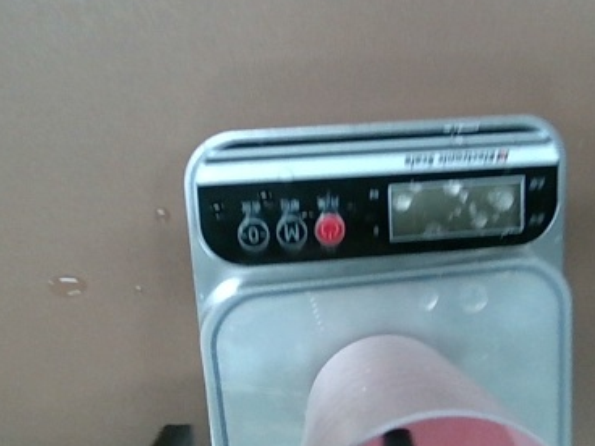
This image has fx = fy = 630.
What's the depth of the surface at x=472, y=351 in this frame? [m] 0.242
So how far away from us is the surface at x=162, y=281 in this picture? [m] 0.264
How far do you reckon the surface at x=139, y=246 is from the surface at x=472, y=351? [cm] 14.0
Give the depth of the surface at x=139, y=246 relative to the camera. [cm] 26.0
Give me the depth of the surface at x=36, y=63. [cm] 24.2
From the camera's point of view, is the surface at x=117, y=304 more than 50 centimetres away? No
